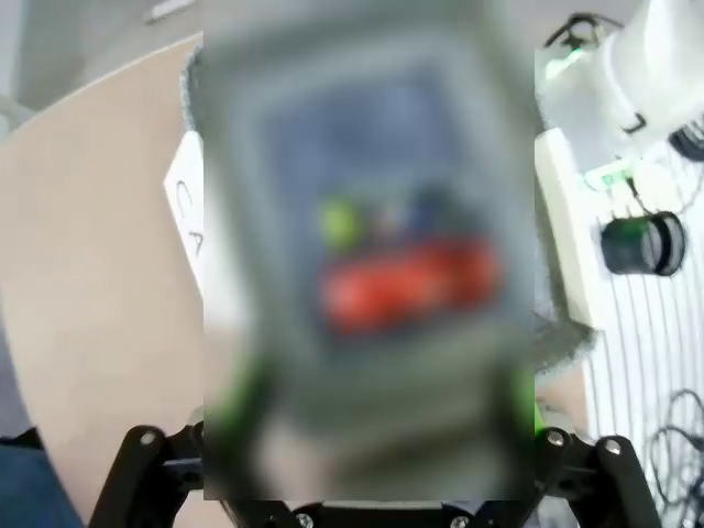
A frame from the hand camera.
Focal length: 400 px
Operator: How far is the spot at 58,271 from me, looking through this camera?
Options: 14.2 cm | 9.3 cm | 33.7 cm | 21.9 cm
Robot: 33.7 cm
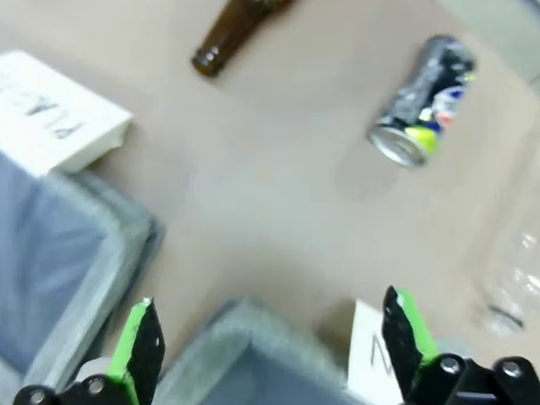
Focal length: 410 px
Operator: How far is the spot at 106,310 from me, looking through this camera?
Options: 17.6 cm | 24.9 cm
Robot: 24.9 cm
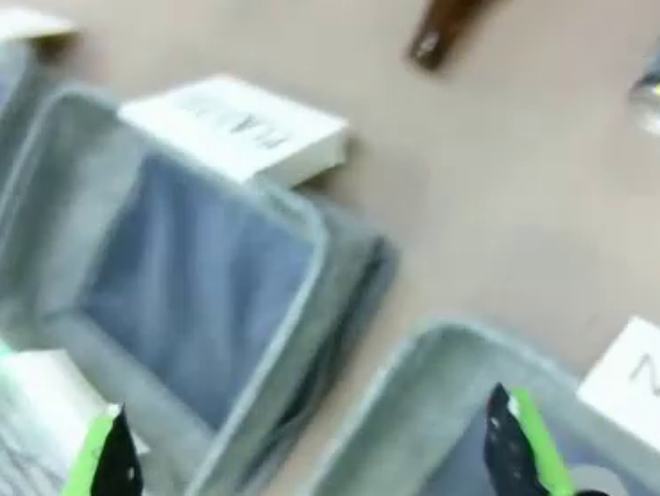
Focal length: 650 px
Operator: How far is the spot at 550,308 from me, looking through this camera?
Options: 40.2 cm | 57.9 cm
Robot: 40.2 cm
